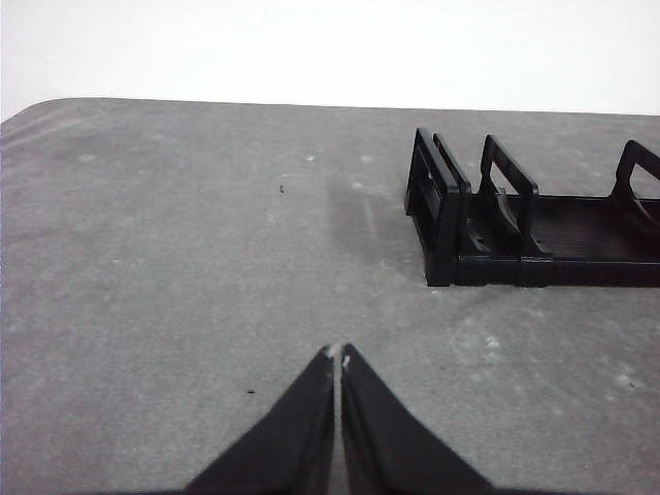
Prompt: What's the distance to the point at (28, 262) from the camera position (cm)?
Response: 34.2 cm

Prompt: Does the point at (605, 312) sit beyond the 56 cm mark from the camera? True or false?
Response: False

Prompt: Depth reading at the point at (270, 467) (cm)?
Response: 7.2 cm

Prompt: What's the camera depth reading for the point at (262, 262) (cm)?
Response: 35.6 cm

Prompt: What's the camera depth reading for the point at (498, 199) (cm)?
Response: 39.4 cm

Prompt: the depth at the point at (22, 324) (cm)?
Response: 28.9 cm

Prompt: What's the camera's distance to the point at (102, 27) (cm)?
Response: 64.0 cm

